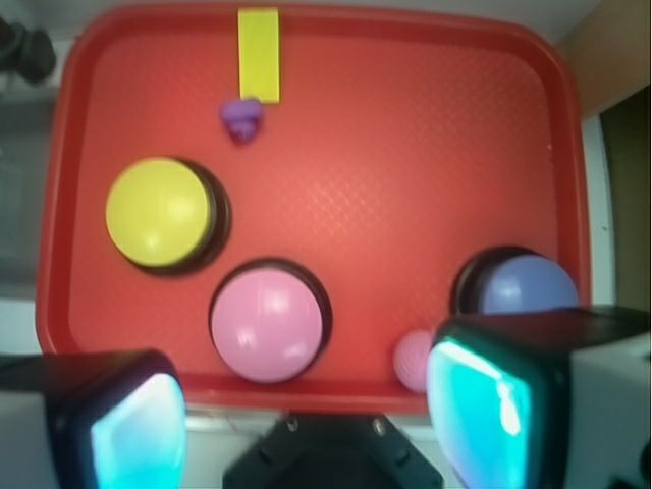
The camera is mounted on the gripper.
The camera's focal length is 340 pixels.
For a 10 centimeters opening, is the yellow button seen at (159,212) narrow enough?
yes
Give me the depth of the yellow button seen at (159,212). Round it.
21 centimeters
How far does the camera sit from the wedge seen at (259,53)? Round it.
24 centimeters
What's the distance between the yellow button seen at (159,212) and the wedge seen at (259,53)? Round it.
14 centimeters
